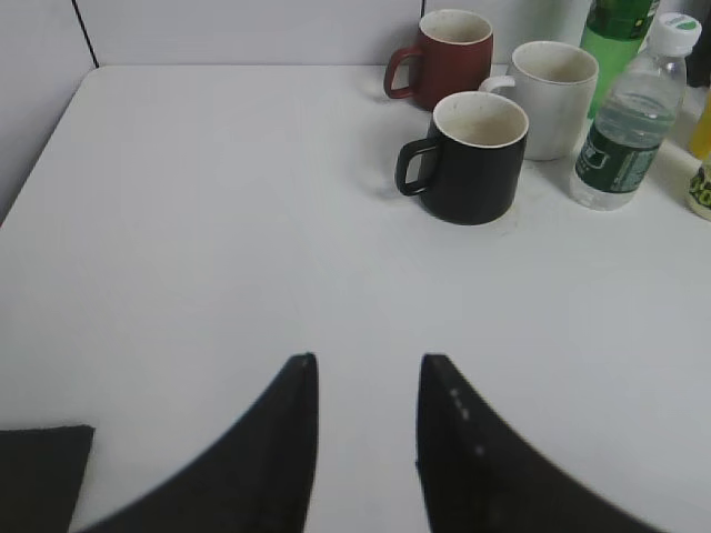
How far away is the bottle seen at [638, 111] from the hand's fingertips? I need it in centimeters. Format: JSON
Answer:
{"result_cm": 41.3}
